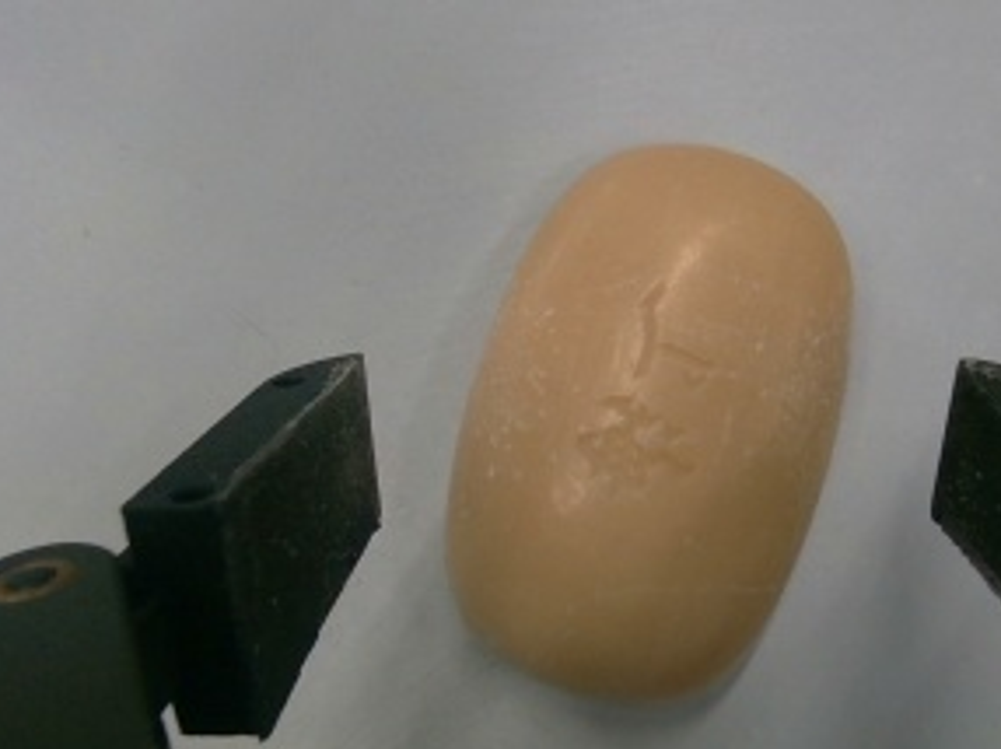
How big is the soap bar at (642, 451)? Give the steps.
Actual size: about 9.1 cm
Opposite edges: (564, 687), (741, 156)
Apparent size = sqrt((741 - 564)^2 + (687 - 156)^2) = 560 px
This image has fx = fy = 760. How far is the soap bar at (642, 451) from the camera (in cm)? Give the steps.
Distance from the camera = focal length * actual size / apparent size = 760 * 9.1 / 560 = 12.3 cm
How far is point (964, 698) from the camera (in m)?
0.13
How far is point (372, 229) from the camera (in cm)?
15.1
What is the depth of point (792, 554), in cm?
11.8
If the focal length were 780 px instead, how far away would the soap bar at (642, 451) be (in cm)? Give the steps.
Distance from the camera = focal length * actual size / apparent size = 780 * 9.1 / 560 = 12.7 cm
